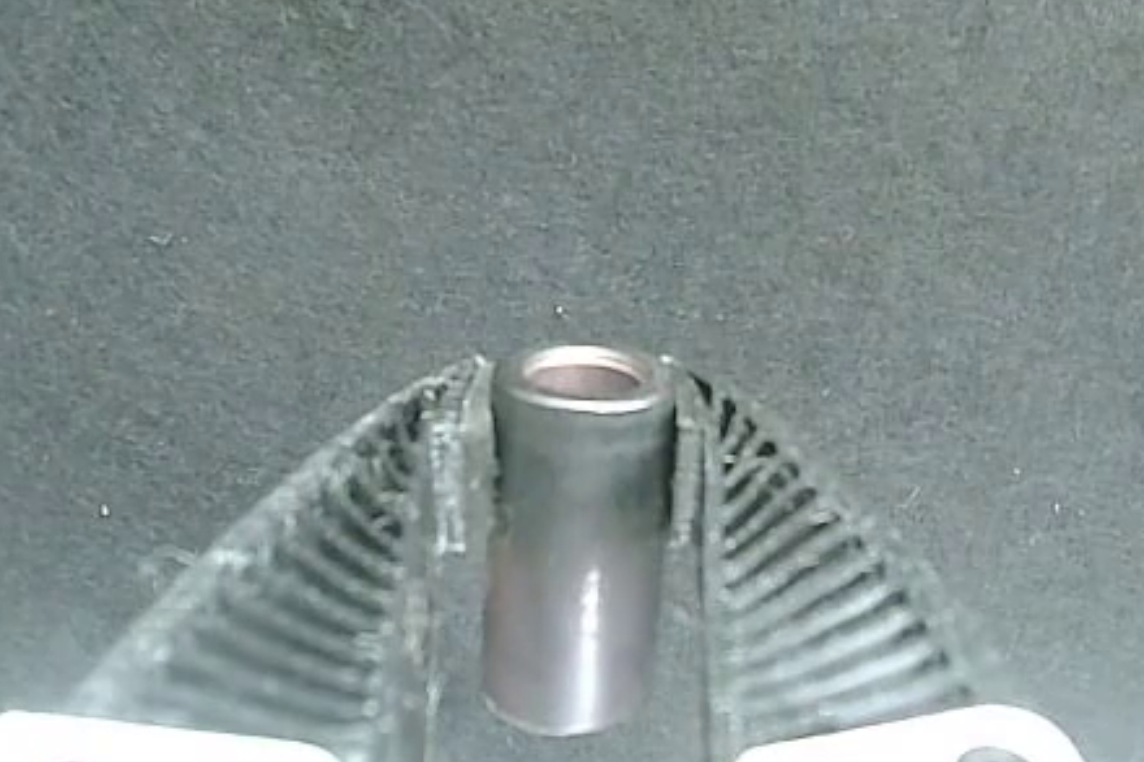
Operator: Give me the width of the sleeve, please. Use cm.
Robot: 1.8
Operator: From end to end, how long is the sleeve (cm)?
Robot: 4.1
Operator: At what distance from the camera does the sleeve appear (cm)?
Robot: 12.1
